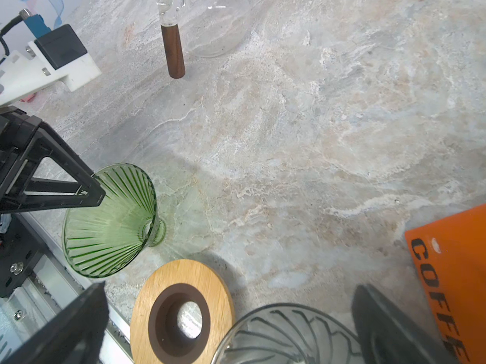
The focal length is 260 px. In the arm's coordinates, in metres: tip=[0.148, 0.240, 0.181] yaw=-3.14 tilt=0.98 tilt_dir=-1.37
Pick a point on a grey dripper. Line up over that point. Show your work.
Grey dripper: pixel (281, 343)
Spot straight below the gripper: (282, 296)
Offset right in the image ≈ 0.005 m
Offset up in the image ≈ -0.025 m
Image right, in the arm's axes = (cos(yaw), sin(yaw)) = (cos(-3.14), sin(-3.14)) = (-1.000, -0.002)
Image up, in the arm's axes = (-sin(yaw), cos(yaw)) = (0.002, -1.000)
Move = offset right · image right + offset up · image up = 0.005 · (-1.000, -0.002) + (-0.025) · (0.002, -1.000) = (-0.005, 0.025) m
New position = tip + move = (0.148, 0.240) + (-0.005, 0.025) = (0.143, 0.265) m
Length of the move = √((-0.005)² + 0.025²) = 0.025 m
Lined up before the move (within 0.02 m)? 0.025 ≥ 0.02, so no
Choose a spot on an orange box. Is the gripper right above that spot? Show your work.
Orange box: pixel (461, 271)
Spot straight below the gripper: (282, 296)
Offset right in the image ≈ 0.119 m
Offset up in the image ≈ 0.012 m
Image right, in the arm's axes = (cos(yaw), sin(yaw)) = (cos(-3.14), sin(-3.14)) = (-1.000, -0.002)
Image up, in the arm's axes = (-sin(yaw), cos(yaw)) = (0.002, -1.000)
Move = offset right · image right + offset up · image up = 0.119 · (-1.000, -0.002) + 0.012 · (0.002, -1.000) = (-0.119, -0.012) m
New position = tip + move = (0.148, 0.240) + (-0.119, -0.012) = (0.029, 0.228) m
Length of the move = √((-0.119)² + (-0.012)²) = 0.120 m
Lined up (within 0.02 m)? 0.120 ≥ 0.02, so no
